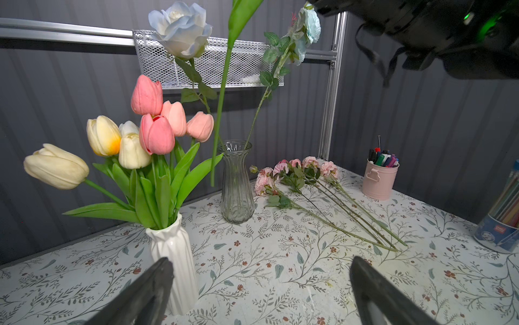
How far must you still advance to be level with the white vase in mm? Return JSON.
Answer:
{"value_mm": 130}
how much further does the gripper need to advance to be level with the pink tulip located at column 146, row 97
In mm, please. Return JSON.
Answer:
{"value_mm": 167}
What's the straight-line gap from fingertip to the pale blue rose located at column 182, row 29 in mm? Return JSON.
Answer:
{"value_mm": 255}
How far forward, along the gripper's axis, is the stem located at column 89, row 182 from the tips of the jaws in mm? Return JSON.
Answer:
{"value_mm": 113}
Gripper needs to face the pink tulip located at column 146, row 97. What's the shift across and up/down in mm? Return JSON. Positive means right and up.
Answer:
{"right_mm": -137, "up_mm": 54}
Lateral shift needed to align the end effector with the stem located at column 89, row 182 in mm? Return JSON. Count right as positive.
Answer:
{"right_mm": -195}
